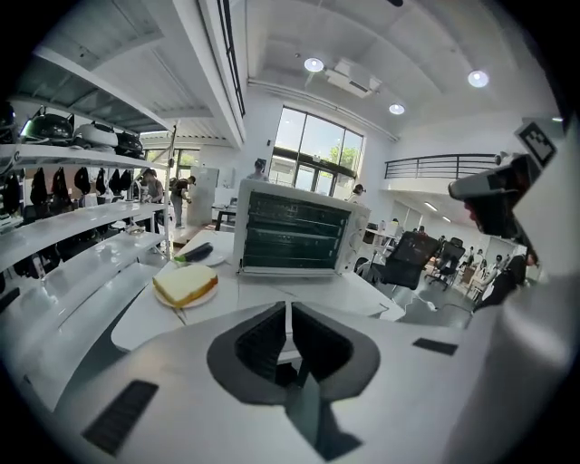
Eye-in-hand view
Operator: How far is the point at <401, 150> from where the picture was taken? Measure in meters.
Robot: 4.101 m
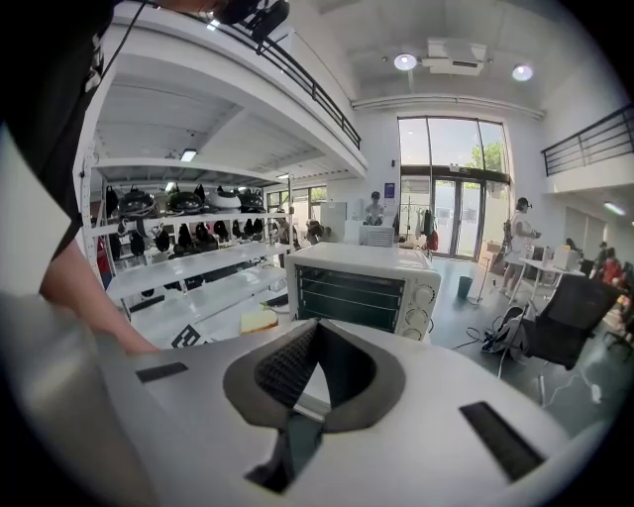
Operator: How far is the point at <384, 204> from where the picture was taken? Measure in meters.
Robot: 4.272 m
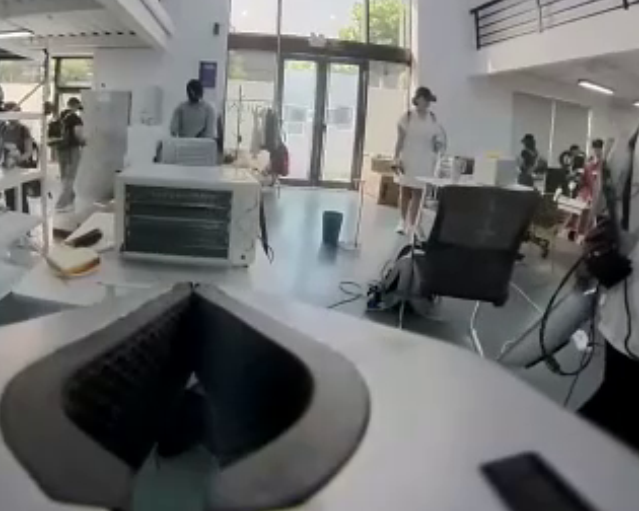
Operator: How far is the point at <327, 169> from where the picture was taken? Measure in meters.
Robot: 5.722 m
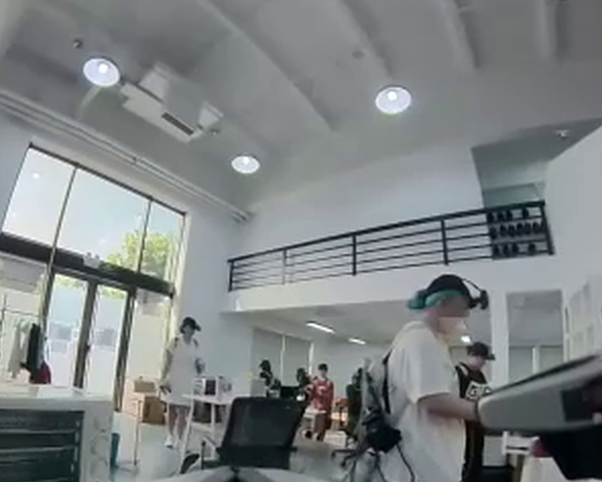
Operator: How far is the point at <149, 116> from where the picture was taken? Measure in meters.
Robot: 4.964 m
